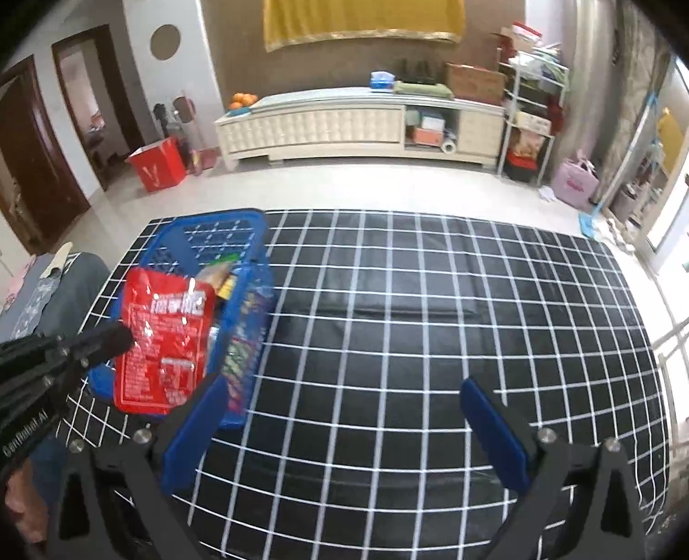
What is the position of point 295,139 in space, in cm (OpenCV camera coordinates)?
(-28.8, -83.7, 148.9)

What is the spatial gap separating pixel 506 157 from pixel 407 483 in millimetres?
1729

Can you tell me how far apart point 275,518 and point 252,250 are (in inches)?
11.48

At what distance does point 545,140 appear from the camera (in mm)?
1172

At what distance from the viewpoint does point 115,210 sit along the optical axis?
1675 millimetres

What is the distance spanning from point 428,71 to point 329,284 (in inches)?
65.23

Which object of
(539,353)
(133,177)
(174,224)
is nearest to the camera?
(539,353)

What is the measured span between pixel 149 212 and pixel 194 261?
1.639m

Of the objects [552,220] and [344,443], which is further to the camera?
[552,220]

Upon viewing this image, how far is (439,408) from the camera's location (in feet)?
0.913

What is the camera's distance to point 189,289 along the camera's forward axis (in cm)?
15.1

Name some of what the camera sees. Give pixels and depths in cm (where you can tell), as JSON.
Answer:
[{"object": "white cabinet", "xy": [343, 124], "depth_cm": 139.6}, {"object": "red box", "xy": [159, 167], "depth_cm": 154.5}, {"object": "red bag", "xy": [166, 337], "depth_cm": 13.7}, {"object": "shelf rack", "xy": [529, 119], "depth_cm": 109.2}, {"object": "basket", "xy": [247, 228]}, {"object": "bare table", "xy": [433, 305], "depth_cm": 37.0}]

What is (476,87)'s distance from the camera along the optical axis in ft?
3.756

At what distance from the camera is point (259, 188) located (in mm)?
1464

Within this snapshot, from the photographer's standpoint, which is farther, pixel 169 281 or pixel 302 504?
pixel 302 504

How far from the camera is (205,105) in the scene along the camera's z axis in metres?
1.581

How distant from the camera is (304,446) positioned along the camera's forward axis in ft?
0.861

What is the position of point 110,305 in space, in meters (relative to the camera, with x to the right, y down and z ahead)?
(-0.478, 0.044, 0.419)
